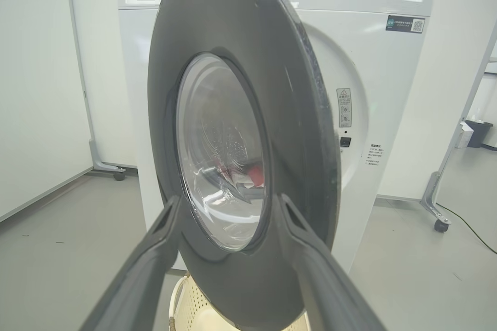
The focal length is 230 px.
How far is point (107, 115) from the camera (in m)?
1.13
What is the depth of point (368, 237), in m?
0.86
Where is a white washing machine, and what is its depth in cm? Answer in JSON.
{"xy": [366, 32], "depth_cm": 37.1}
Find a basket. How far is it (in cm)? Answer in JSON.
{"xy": [193, 316], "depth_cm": 51.4}
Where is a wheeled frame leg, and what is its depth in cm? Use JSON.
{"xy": [428, 200], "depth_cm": 100.9}
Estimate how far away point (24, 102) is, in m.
0.81
